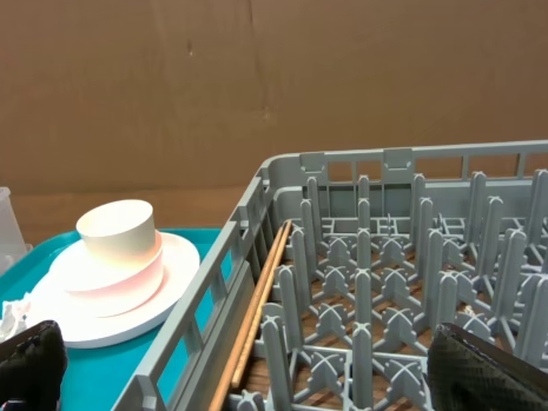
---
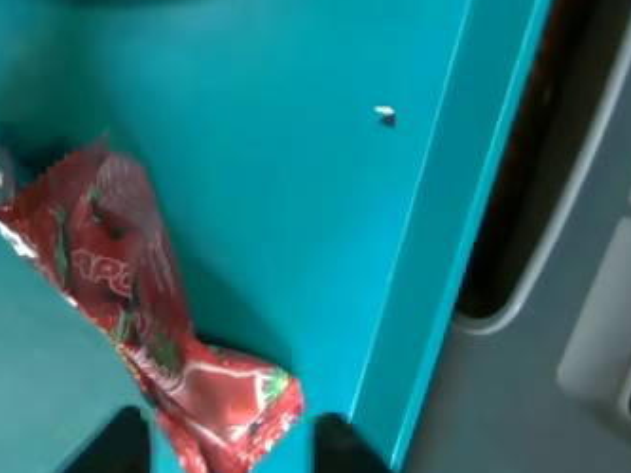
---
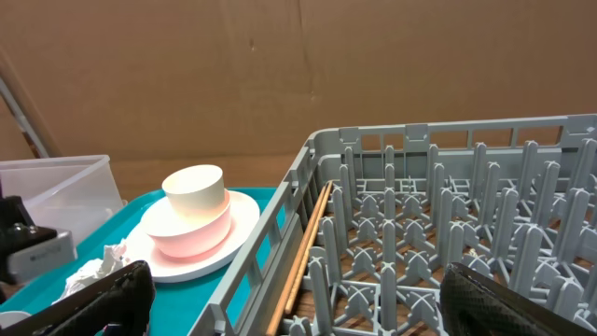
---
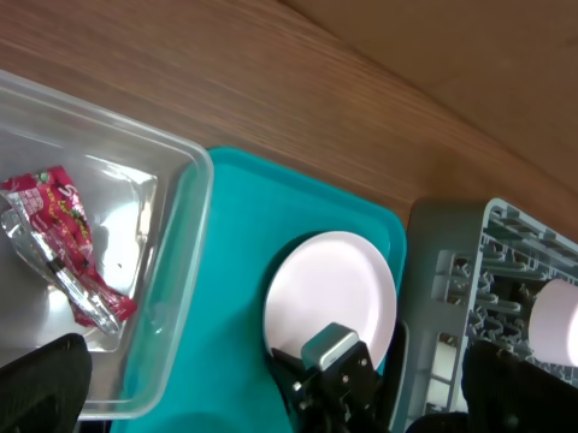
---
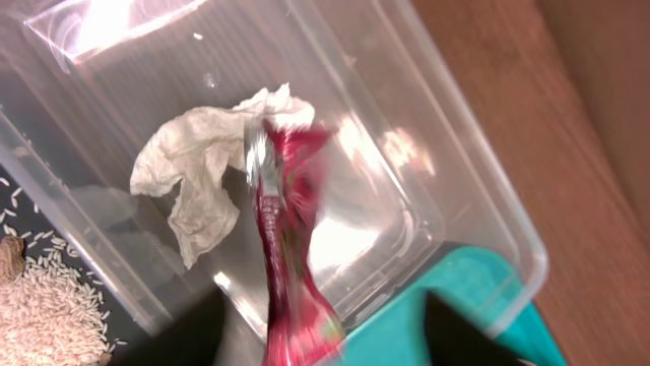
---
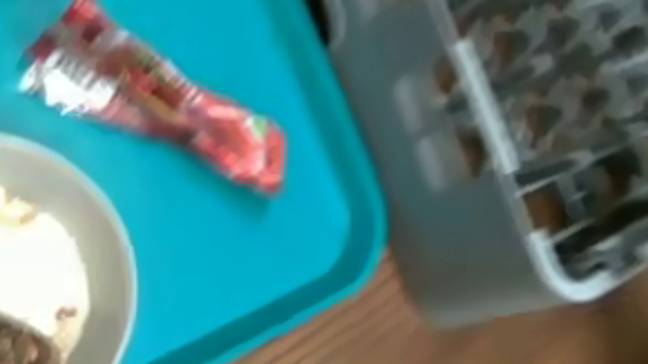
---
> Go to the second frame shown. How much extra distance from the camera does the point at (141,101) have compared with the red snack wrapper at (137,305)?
3.1 cm, approximately.
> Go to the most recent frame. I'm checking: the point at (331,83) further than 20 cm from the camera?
Yes.
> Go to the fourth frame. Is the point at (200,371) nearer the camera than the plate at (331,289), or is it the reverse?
The point at (200,371), it seems.
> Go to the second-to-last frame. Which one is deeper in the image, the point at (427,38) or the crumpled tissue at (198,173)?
The point at (427,38) is farther.
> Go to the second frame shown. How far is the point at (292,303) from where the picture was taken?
Estimated at 20.1 cm.
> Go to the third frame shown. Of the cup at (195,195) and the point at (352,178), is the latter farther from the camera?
Yes.
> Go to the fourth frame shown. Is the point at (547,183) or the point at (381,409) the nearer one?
The point at (381,409), by the look of it.
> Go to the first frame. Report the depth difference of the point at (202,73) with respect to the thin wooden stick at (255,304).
My estimate is 24.7 cm.
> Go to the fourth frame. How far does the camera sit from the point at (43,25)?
Its depth is about 31.5 cm.
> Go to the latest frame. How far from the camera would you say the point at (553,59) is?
47.2 cm, roughly.
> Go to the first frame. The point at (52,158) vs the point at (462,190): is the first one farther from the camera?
Yes.
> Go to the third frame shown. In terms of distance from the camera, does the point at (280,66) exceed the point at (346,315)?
Yes.
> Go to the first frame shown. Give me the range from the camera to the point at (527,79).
51.1 cm, roughly.
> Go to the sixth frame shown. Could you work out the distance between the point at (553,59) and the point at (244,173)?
Straight line: 23.6 cm.
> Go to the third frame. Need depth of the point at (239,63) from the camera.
It's about 60.7 cm away.
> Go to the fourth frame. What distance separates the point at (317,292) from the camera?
Approximately 45.5 cm.
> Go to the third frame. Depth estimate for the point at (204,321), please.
The camera is 19.1 cm from the point at (204,321).
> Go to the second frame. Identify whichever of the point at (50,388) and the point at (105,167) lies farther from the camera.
The point at (50,388) is deeper.
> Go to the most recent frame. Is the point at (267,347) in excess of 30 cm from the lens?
Yes.
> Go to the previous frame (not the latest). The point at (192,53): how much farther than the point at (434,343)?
Just about 16.3 cm.
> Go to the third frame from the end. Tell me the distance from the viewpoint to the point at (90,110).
Approximately 23.5 cm.
